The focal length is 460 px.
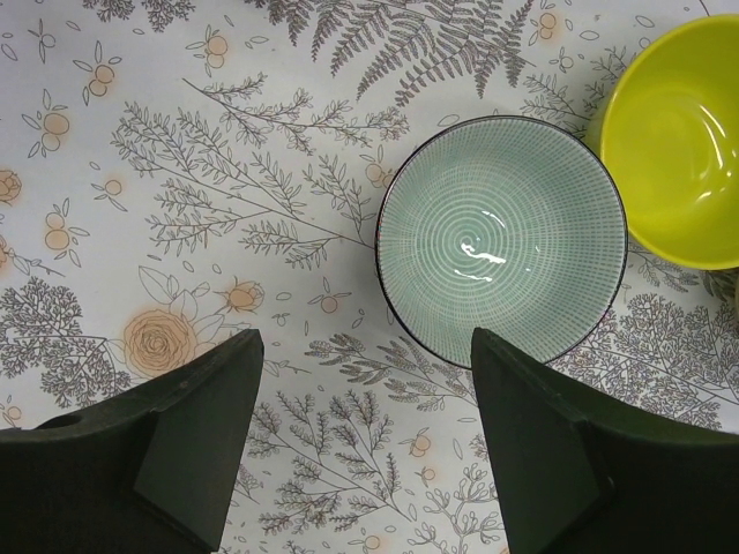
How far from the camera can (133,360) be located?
0.252 meters

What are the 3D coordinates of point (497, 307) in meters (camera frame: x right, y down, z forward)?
(0.067, 0.013, 0.238)

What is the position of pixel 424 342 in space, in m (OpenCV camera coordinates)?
(0.024, 0.026, 0.200)

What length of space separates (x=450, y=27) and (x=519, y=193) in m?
0.097

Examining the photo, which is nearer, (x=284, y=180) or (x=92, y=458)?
(x=92, y=458)

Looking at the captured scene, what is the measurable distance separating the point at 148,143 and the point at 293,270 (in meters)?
0.102

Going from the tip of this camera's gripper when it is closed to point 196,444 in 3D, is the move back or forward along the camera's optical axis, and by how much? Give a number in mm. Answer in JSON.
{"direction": "back", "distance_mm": 54}

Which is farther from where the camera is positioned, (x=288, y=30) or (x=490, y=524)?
(x=490, y=524)

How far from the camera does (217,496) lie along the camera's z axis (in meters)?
0.108

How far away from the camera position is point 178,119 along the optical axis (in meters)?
0.239

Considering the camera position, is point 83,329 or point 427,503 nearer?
point 83,329

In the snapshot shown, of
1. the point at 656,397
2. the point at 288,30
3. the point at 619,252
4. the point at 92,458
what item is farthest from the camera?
the point at 656,397

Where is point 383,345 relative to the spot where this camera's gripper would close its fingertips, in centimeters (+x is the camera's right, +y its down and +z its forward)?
(0.9, 1.7, 11.0)

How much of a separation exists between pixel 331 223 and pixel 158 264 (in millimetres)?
97

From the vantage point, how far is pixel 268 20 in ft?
0.774

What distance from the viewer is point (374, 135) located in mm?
246

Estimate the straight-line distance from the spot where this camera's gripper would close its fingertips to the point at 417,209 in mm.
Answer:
99

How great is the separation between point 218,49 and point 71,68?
77 mm

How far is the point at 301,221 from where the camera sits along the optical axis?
249 millimetres

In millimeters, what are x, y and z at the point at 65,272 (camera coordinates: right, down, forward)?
(-166, -5, 245)

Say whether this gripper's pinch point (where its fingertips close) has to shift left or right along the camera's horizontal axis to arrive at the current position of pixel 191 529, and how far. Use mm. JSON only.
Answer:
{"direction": "left", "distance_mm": 35}

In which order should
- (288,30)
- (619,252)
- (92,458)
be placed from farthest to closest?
(288,30) → (619,252) → (92,458)

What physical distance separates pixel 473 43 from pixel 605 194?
111mm

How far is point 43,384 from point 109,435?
0.784 ft

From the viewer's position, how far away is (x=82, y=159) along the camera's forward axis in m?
0.239

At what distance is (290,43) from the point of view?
0.238m

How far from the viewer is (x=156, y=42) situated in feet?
0.769
